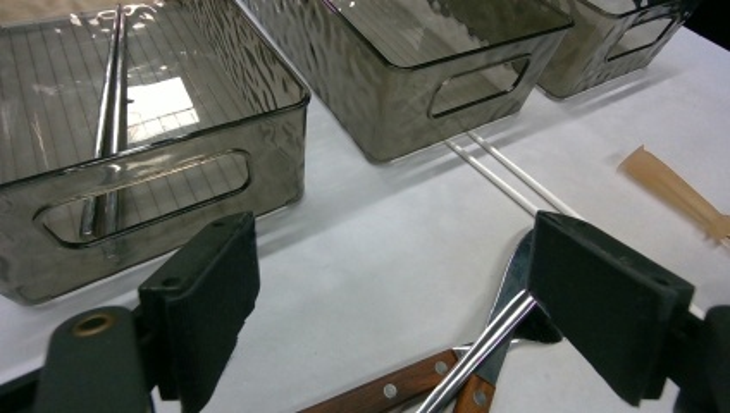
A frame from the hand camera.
The spot at <59, 141> sits deeper in the scene than the steel fork at <482, 343>, by 48 mm.
Relative to the camera, the spot at <551, 143> sits at a depth of 292 mm.
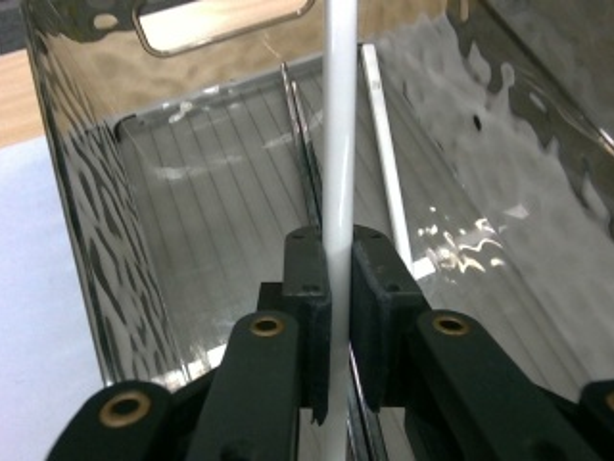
The spot at <363, 135> sits deeper in the scene than the spot at <158, 24>, by 31 mm.
Relative to the camera, the spot at <229, 25> sits at a depth of 200 mm.
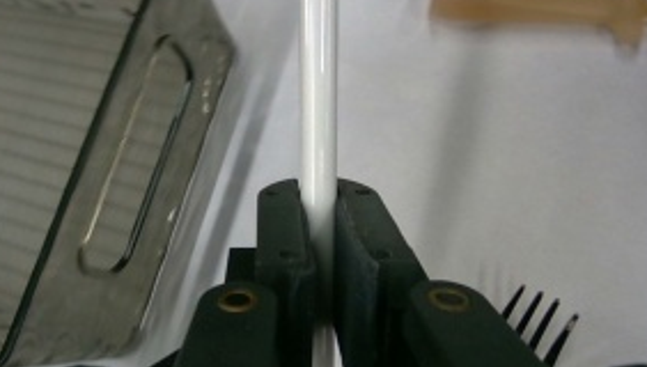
The spot at <521, 198> sits deeper in the scene than the spot at <363, 349>, by 121 mm.
Relative to the camera, the tray wall at <129, 161> sits at a depth of 162 mm.
